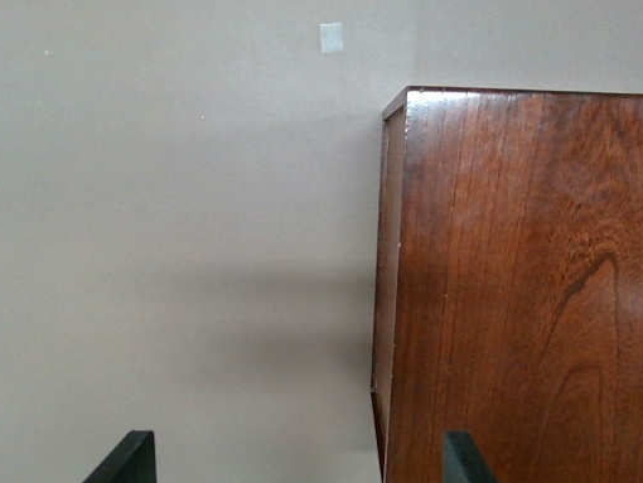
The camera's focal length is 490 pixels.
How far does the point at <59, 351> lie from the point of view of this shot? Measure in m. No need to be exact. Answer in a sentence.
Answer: The depth of the point at <59, 351> is 0.61 meters.
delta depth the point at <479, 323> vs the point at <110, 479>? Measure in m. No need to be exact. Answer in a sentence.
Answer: Relative to the camera, the point at <479, 323> is deeper than the point at <110, 479> by 0.25 meters.
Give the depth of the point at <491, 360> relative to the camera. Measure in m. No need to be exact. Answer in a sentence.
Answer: The distance from the camera to the point at <491, 360> is 0.37 meters.
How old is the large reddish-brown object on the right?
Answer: The photo can't show its age, so I can't tell.
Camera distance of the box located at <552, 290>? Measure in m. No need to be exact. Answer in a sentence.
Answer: The camera sees the box located at <552, 290> at a depth of 0.36 meters.
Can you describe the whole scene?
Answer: A glossy reddish-brown object with visible grain fills the right side, against a plain greyish-beige surface with soft shadows. A small pale square patch is near the top, and two dark gripper tips poke in at the bottom edge.
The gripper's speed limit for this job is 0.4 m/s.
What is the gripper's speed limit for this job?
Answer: 0.4 m/s
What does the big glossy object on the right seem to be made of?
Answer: It seems to be made of wood, or something with a wood-grain finish.
